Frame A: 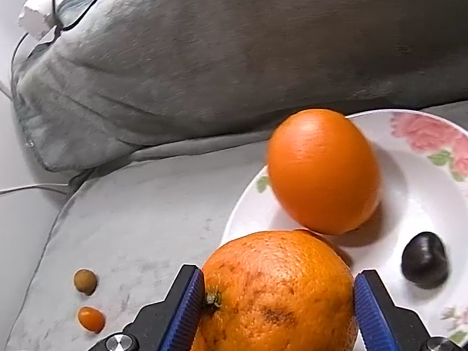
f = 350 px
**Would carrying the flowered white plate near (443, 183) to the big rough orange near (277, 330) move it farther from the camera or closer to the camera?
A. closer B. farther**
A.

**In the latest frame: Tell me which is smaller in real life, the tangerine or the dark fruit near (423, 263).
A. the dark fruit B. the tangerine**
A.

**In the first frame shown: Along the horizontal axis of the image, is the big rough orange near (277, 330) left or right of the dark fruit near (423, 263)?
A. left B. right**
A.

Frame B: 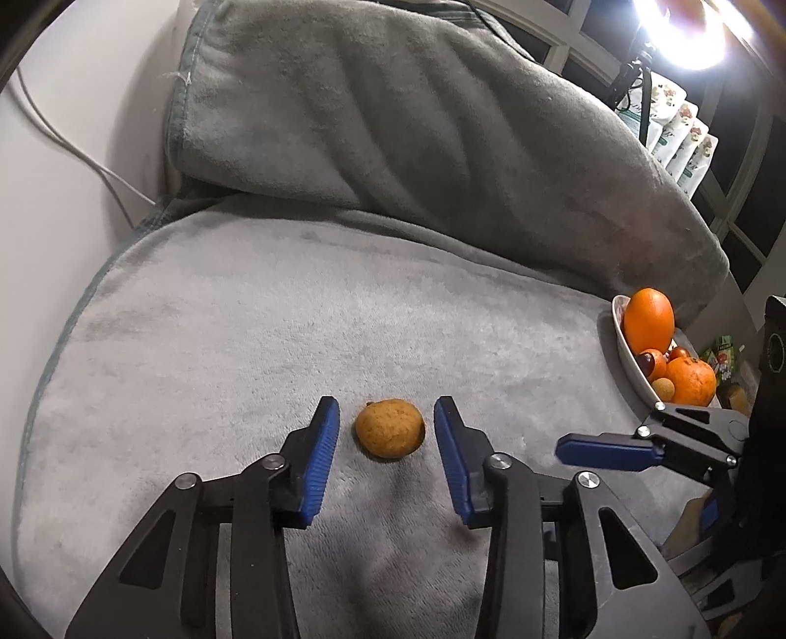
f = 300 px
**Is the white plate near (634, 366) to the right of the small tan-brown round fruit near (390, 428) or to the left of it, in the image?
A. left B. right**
B.

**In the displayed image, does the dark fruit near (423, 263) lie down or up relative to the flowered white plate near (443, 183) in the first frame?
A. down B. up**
A.

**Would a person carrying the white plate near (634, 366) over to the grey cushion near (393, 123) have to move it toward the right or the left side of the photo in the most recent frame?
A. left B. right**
A.

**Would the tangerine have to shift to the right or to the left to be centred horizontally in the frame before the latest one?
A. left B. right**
A.

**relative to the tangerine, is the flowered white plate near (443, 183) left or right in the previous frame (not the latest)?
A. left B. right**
B.

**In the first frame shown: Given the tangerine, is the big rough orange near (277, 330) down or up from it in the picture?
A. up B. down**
B.

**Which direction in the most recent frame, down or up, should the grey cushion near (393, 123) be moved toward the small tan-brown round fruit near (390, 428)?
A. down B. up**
A.

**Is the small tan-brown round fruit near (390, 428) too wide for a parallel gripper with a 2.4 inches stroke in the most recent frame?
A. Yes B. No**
B.

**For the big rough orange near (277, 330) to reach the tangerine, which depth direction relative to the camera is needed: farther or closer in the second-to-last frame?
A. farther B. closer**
A.

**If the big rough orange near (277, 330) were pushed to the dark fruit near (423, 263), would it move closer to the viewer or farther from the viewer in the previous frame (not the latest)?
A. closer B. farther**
B.

